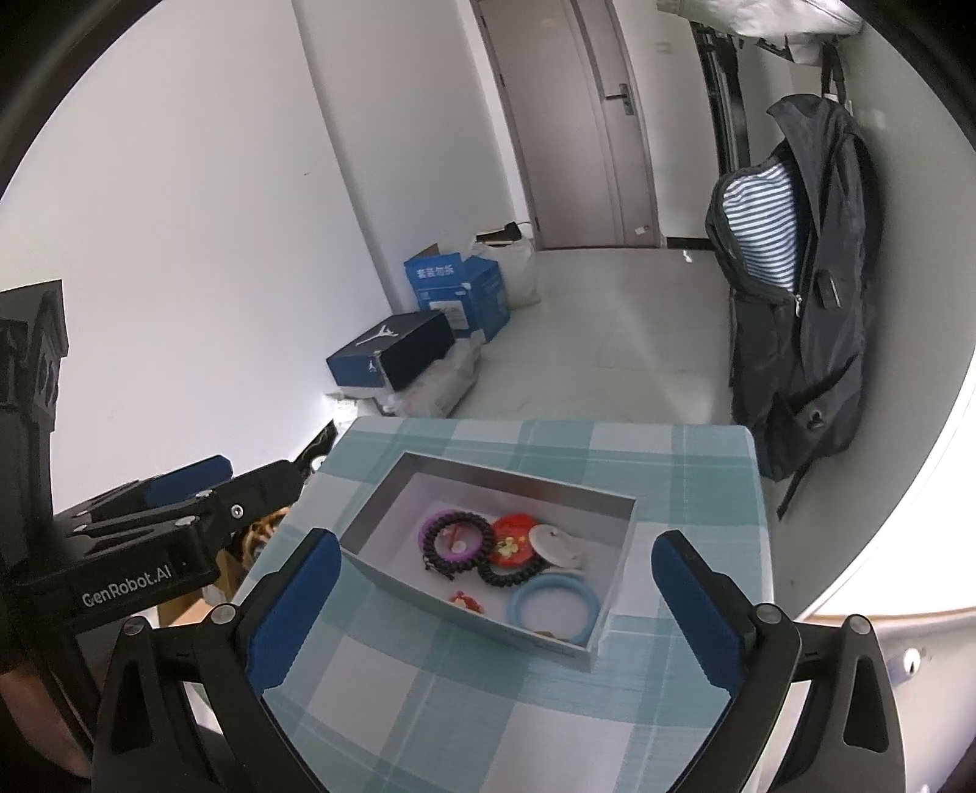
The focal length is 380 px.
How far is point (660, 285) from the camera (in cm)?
156.2
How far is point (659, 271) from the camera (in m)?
1.712
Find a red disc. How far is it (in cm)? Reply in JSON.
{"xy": [513, 549], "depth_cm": 25.2}
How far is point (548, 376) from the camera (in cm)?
119.6
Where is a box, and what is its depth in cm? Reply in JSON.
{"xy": [465, 290], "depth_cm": 131.5}
